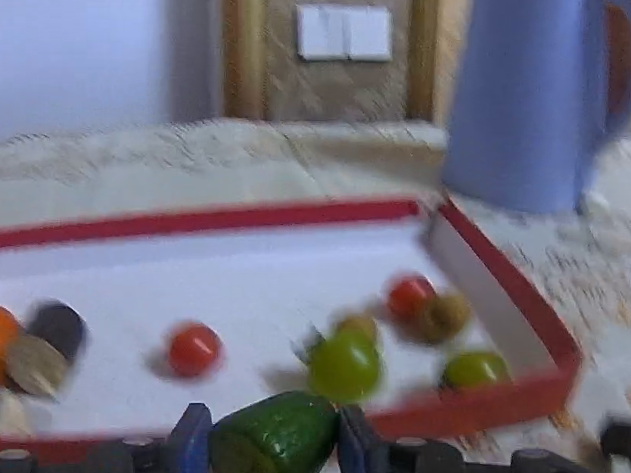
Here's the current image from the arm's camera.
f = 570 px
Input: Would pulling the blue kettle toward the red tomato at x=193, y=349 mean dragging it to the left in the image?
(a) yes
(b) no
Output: (a)
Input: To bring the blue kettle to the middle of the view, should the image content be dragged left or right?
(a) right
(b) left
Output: (b)
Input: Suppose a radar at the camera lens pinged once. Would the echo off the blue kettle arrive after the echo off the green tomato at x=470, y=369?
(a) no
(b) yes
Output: (b)
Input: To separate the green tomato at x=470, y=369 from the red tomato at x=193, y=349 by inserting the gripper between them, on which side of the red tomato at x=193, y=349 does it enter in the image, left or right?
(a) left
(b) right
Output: (b)
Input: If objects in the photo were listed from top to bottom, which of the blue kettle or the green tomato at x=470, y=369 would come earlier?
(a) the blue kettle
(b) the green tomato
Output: (a)
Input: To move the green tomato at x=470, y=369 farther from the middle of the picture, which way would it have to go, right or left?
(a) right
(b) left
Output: (a)
